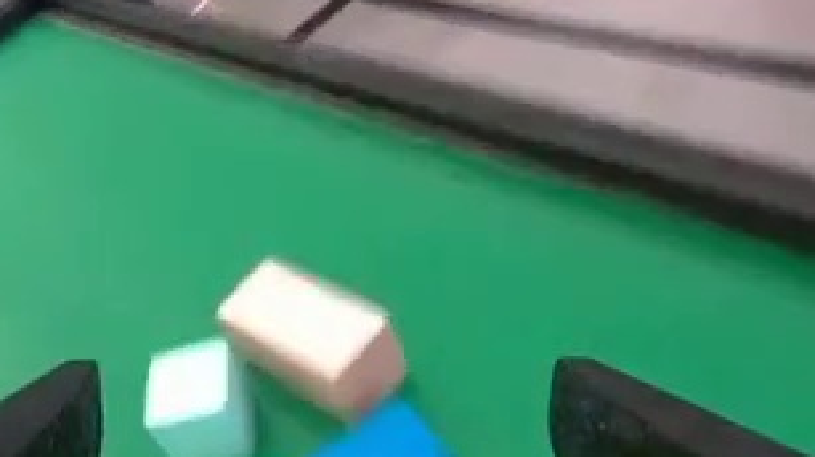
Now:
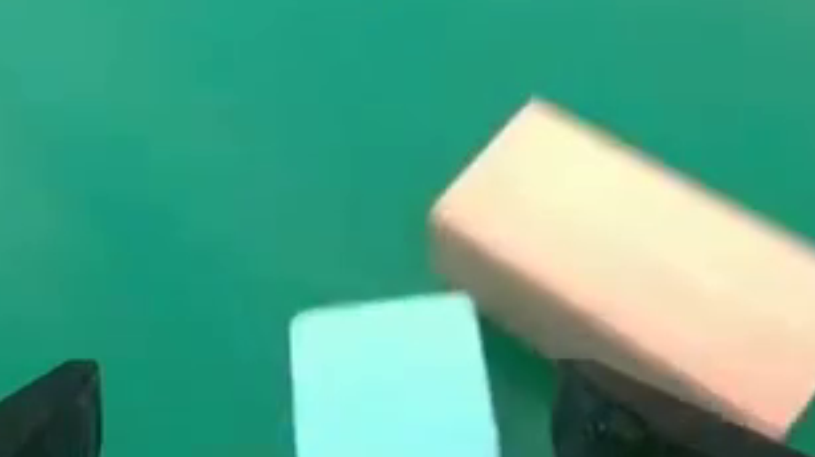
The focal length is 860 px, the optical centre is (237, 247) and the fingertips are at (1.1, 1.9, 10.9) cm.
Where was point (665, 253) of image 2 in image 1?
[306, 314]
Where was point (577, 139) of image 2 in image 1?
[282, 273]
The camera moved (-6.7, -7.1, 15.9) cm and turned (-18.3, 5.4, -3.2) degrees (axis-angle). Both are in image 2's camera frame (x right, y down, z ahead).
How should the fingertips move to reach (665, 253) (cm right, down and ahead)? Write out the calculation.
In image 1: (306, 314)
Lens distortion: small
Corrected for the turn = (306, 314) rotated by (18.3, -5.4, 3.2) degrees = (229, 37)
Shift in x = 229 - 665 = -436 px
Pixels from centre = 229 - 237 = -8 px
Depth = (focal length * move right - pixels from centre * move ahead) / shift = (860 * (-6.7) - (-8) * 15.9) / (-436) = (-5762 - (-127.2)) / (-436) = -5634.8 / (-436) = 12.9 cm
Right of the camera = (x - centre x) * depth / focal length = (665 - 237) * 12.9 / 860 = 6.4 cm
Down from the camera = (y - centre y) * depth / focal length = (253 - 247) * 12.9 / 860 = 0.1 cm
Offset = (right, down, depth) - fingertips = (6.4, 0.1, 12.9) - (1.1, 1.9, 10.9) = (5.3, -1.8, 2.0) cm
Would the fingertips close on that exact spot? no
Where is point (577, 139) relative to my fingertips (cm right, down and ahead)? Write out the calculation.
In image 1: (282, 273)
Lens distortion: small
Corrected for the turn = (282, 273) rotated by (18.3, -5.4, 3.2) degrees = (207, -9)
Shift in x = 207 - 577 = -370 px
Pixels from centre = 207 - 237 = -30 px
Depth = (focal length * move right - pixels from centre * move ahead) / shift = (860 * (-6.7) - (-30) * 15.9) / (-370) = (-5762 - (-477)) / (-370) = -5285 / (-370) = 14.3 cm
Right of the camera = (x - centre x) * depth / focal length = (577 - 237) * 14.3 / 860 = 5.7 cm
Down from the camera = (y - centre y) * depth / focal length = (139 - 247) * 14.3 / 860 = -1.8 cm
Offset = (right, down, depth) - fingertips = (5.7, -1.8, 14.3) - (1.1, 1.9, 10.9) = (4.6, -3.7, 3.4) cm
Would the fingertips close on that exact spot? no
